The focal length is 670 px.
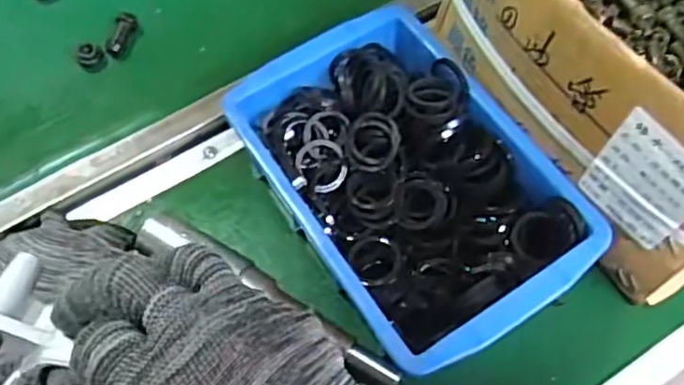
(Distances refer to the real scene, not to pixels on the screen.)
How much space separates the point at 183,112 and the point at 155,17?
9.3 centimetres

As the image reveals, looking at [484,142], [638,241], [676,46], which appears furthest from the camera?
[676,46]

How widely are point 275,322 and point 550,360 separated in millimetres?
226

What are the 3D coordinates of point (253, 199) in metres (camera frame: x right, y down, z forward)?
(-0.059, 0.005, 0.440)

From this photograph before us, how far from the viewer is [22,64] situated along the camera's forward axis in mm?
471

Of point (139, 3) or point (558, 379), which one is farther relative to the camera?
point (139, 3)

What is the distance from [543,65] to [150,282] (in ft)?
0.741

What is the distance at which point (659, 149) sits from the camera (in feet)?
0.994

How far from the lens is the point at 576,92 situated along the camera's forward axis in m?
0.329

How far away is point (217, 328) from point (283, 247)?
21.6 cm

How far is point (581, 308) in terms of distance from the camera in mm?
402

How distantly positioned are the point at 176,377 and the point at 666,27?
0.410 m

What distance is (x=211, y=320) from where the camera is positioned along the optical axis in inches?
8.33

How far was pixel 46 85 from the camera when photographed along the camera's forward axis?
18.27 inches

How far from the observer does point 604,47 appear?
301 millimetres

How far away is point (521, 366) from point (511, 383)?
13mm

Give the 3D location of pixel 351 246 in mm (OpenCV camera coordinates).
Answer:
(6, 32, 392)

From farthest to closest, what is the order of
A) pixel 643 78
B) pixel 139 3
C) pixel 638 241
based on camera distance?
pixel 139 3 > pixel 638 241 > pixel 643 78

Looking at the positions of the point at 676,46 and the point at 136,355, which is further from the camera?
the point at 676,46

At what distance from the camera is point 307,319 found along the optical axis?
23.8 centimetres

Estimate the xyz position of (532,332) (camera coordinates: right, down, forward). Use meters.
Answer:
(0.112, 0.082, 0.396)

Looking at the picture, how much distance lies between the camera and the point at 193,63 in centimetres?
47.3

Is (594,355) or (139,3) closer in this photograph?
(594,355)
